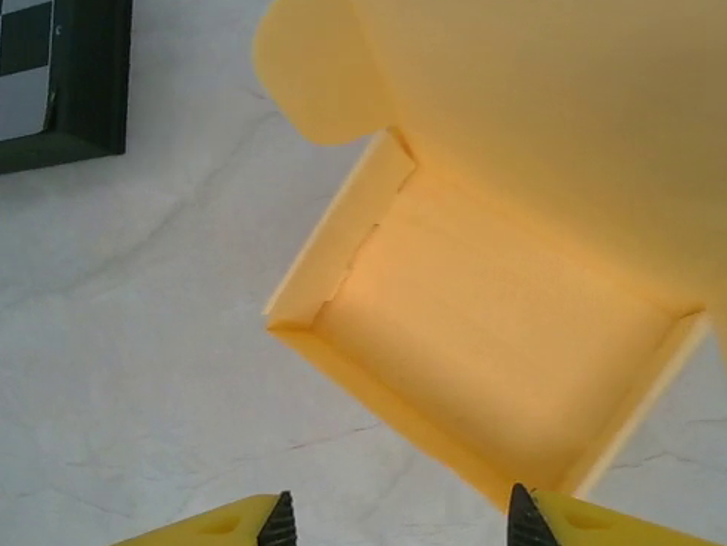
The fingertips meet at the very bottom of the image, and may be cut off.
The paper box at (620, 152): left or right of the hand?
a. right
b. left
a.

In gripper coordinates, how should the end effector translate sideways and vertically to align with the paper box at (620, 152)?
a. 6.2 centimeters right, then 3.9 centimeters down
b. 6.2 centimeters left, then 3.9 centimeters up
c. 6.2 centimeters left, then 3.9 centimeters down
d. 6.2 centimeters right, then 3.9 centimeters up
d.

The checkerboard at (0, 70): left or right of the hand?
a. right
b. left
b.

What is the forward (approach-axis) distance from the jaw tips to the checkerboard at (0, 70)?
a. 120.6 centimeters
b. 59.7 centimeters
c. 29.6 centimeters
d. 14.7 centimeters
c.

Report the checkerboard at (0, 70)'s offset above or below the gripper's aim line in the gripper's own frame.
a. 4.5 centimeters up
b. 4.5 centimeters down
a.

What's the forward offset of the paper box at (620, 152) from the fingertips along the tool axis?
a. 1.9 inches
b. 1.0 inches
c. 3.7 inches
c.

